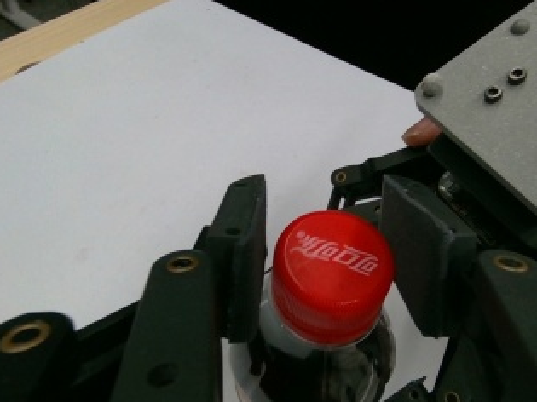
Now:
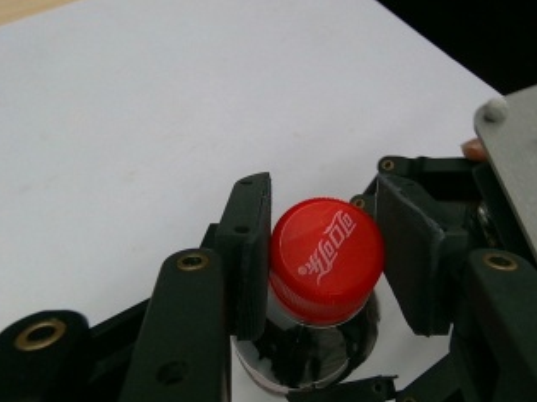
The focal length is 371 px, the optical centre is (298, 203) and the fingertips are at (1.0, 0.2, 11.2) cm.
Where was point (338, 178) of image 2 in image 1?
[293, 203]
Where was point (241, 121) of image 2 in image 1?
[185, 172]
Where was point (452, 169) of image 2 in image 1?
[401, 160]
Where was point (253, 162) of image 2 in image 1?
[207, 209]
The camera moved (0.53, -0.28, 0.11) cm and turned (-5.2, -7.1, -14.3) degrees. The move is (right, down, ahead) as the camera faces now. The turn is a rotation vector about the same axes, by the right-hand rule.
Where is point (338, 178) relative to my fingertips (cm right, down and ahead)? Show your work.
In image 1: (293, 203)
Lens distortion: small
With the camera's turn undone = (293, 203) rotated by (5.2, 7.1, 14.3) degrees = (343, 174)
Shift in x = 343 − 338 = 5 px, too small to triangulate
Depth by eye ≈ 34.3 cm
Right of the camera = (x − centre x) × depth / focal length = (338 − 298) × 34.3 / 371 = 3.7 cm
Down from the camera = (y − centre y) × depth / focal length = (178 − 203) × 34.3 / 371 = -2.3 cm
Offset = (right, down, depth) − fingertips = (3.7, -2.3, 34.3) − (1.0, 0.2, 11.2) = (2.7, -2.5, 23.1) cm
Between the fingers? no
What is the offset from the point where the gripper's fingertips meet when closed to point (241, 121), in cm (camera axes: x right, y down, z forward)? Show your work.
In image 1: (185, 172)
Lens distortion: small
With the camera's turn undone = (185, 172) rotated by (5.2, 7.1, 14.3) degrees = (247, 118)
Shift in x = 247 − 241 = 6 px, too small to triangulate
Depth by eye ≈ 35.0 cm
Right of the camera = (x − centre x) × depth / focal length = (241 − 298) × 35.0 / 371 = -5.4 cm
Down from the camera = (y − centre y) × depth / focal length = (121 − 203) × 35.0 / 371 = -7.7 cm
Offset = (right, down, depth) − fingertips = (-5.4, -7.7, 35.0) − (1.0, 0.2, 11.2) = (-6.4, -7.9, 23.8) cm
Between the fingers? no
